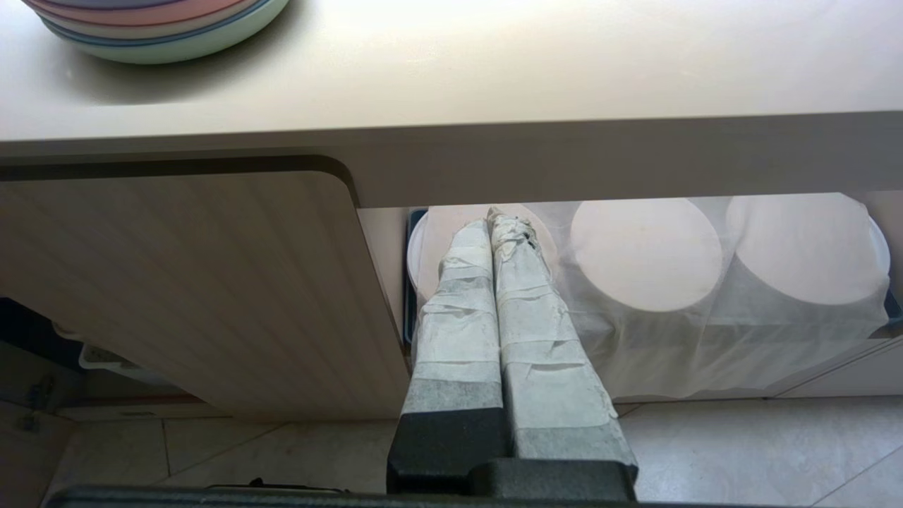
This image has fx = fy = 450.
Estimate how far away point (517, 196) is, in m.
0.39
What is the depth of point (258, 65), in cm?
33.6
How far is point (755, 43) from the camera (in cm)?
34.4
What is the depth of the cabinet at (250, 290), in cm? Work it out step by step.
True size ≈ 40.9 cm
Edges: (11, 298), (381, 287)
Size in the image = √((381 − 11)² + (298 − 287)²) = 370 px
Distance from the camera = focal length × true size ÷ size in the image = 450 × 40.9 ÷ 370 = 49.7 cm
